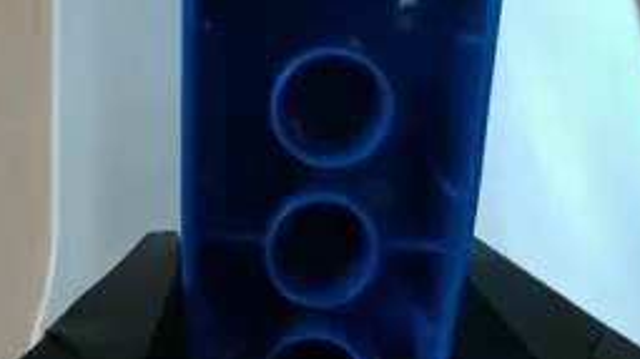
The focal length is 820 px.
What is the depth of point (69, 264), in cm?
23.9
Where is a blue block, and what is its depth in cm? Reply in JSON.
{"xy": [340, 41], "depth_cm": 8.4}
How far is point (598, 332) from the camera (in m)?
0.078
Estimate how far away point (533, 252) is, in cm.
24.7
